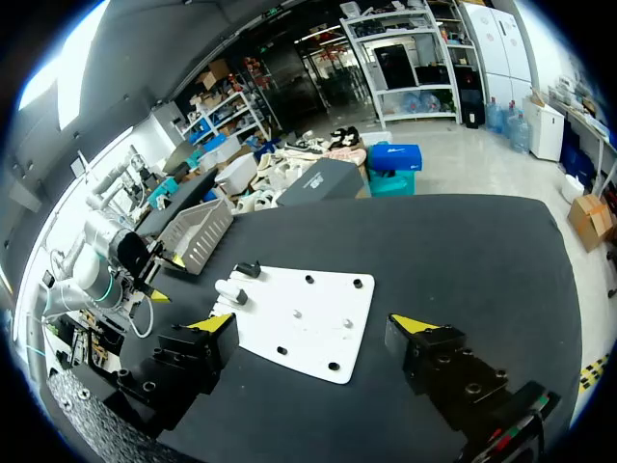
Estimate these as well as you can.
Query: farther from camera: the black tabletop at 463,251 than the earbud case at 230,288? (Y/N)
Result: N
Query: farther from camera: the spot at 240,149 than the white board at 323,294? (Y/N)
Result: Y
Query: farther from camera: the spot at 361,352 than the spot at 420,228? (Y/N)
Result: N
Query: farther from camera: the spot at 356,348 than the spot at 346,205? (Y/N)
Result: N
Query: farther from camera: the spot at 475,154 than the spot at 252,88? (Y/N)
Result: N
Query: Give an estimate of the distance between the earbud case at 230,288 and the spot at 240,149.
Result: approx 110.5 inches
Query: Measure how far the white board at 323,294 and the black tabletop at 463,251 are from each other.
Result: approx 9.0 inches
Query: Measure the spot at 475,154 to the spot at 356,348, straight line.
Result: Close to 88.3 inches.
